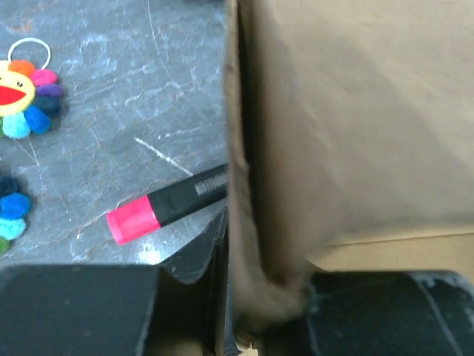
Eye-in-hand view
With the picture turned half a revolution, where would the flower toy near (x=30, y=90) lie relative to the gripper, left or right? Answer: Right.
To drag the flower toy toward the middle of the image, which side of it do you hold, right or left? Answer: Right.
